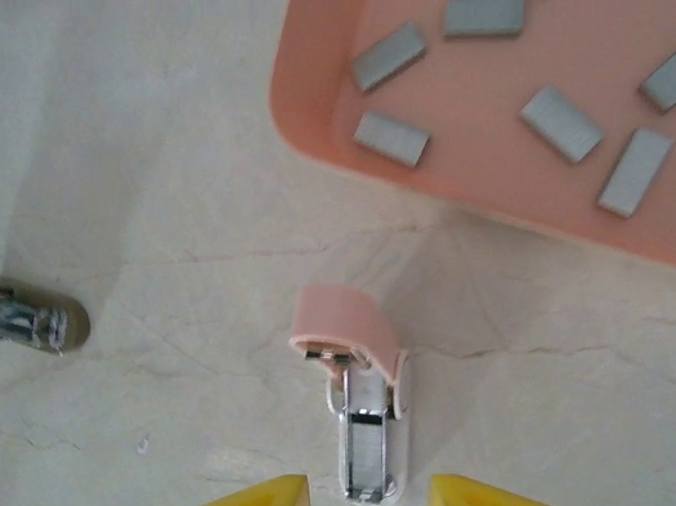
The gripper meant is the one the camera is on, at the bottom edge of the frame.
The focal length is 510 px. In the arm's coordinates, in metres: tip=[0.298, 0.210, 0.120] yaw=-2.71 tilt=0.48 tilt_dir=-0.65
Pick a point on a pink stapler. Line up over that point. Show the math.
Pink stapler: at (367, 426)
Where the gripper would land: (431, 389)
Offset right in the image ~ -0.022 m
Offset up in the image ~ -0.011 m
Image right, in the arm's axes = (cos(yaw), sin(yaw)) = (cos(-2.71), sin(-2.71)) = (-0.908, -0.418)
Image up, in the arm's axes = (-sin(yaw), cos(yaw)) = (0.418, -0.908)
Move = offset right * image right + offset up * image up = -0.022 * (-0.908, -0.418) + (-0.011) * (0.418, -0.908) = (0.015, 0.019) m
New position = tip + move = (0.298, 0.210) + (0.015, 0.019) = (0.313, 0.229) m
Length of the move = sqrt(0.015**2 + 0.019**2) = 0.024 m
Lined up before moving (within 0.02 m)? 0.024 >= 0.02, so no
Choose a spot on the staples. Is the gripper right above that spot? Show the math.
Staples: at (564, 125)
Where the gripper would land: (431, 389)
Offset right in the image ~ 0.048 m
Offset up in the image ~ 0.095 m
Image right, in the arm's axes = (cos(yaw), sin(yaw)) = (cos(-2.71), sin(-2.71)) = (-0.908, -0.418)
Image up, in the arm's axes = (-sin(yaw), cos(yaw)) = (0.418, -0.908)
Move = offset right * image right + offset up * image up = 0.048 * (-0.908, -0.418) + 0.095 * (0.418, -0.908) = (-0.004, -0.106) m
New position = tip + move = (0.298, 0.210) + (-0.004, -0.106) = (0.294, 0.104) m
Length of the move = sqrt((-0.004)**2 + (-0.106)**2) = 0.106 m
Lined up (within 0.02 m)? 0.106 >= 0.02, so no
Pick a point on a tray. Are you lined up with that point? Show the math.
Tray: at (480, 116)
Where the gripper would land: (431, 389)
Offset right in the image ~ 0.020 m
Offset up in the image ~ 0.102 m
Image right, in the arm's axes = (cos(yaw), sin(yaw)) = (cos(-2.71), sin(-2.71)) = (-0.908, -0.418)
Image up, in the arm's axes = (-sin(yaw), cos(yaw)) = (0.418, -0.908)
Move = offset right * image right + offset up * image up = 0.020 * (-0.908, -0.418) + 0.102 * (0.418, -0.908) = (0.024, -0.101) m
New position = tip + move = (0.298, 0.210) + (0.024, -0.101) = (0.322, 0.109) m
Length of the move = sqrt(0.024**2 + (-0.101)**2) = 0.104 m
Lined up (within 0.02 m)? 0.104 >= 0.02, so no
